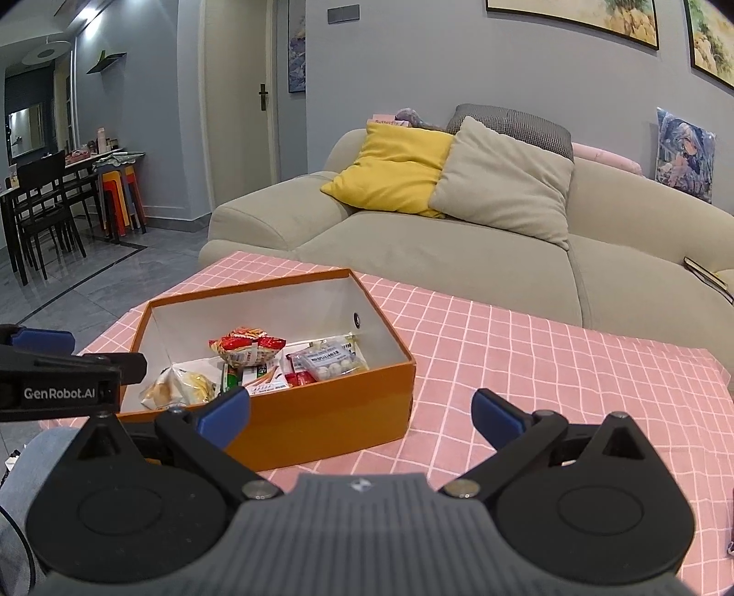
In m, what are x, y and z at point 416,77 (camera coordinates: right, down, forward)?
(0.240, -1.027, 1.251)

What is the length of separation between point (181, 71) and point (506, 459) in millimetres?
2565

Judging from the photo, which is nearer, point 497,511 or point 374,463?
point 497,511

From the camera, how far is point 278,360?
48.2 cm

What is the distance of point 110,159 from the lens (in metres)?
1.842

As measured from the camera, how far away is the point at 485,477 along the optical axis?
6.1 cm

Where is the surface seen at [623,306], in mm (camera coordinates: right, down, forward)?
(606, -8, 629)

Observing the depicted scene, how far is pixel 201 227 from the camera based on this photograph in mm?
2229

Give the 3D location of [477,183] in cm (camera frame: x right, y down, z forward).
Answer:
(35.1, -38.6, 95.6)

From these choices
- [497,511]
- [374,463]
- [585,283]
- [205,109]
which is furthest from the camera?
[205,109]

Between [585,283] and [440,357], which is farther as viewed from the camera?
[585,283]

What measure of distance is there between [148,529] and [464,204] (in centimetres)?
104.3

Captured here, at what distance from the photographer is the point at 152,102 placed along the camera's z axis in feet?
5.899

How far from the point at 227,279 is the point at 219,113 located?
2.164 metres

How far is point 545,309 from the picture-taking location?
638mm

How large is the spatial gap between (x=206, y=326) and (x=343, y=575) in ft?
1.538

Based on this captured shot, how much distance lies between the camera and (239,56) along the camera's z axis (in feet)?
6.705

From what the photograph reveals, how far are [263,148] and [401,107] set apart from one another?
179.3cm

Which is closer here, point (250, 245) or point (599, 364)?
point (599, 364)

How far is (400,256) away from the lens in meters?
0.799

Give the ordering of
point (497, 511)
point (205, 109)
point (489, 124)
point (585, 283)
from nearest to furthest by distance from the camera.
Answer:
point (497, 511), point (585, 283), point (489, 124), point (205, 109)

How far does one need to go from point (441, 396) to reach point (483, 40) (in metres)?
1.451

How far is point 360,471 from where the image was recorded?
33.5 centimetres
